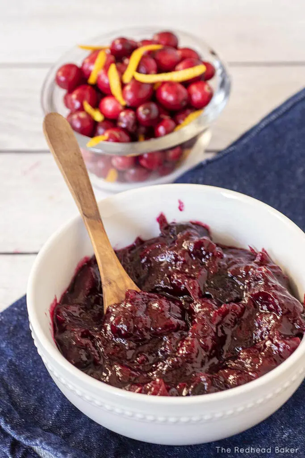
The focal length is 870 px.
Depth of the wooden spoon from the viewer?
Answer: 43.5 cm
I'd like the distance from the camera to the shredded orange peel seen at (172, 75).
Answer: 52.4 cm
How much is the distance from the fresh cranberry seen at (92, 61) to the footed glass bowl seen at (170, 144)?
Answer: 7.9 cm
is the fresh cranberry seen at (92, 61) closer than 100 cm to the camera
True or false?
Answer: true
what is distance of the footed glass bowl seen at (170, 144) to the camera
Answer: 50.4 cm
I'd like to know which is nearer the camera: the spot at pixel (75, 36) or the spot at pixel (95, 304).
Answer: the spot at pixel (95, 304)
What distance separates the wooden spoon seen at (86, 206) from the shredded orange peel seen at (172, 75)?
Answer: 12.8 cm
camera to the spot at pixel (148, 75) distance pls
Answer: 52.1 cm
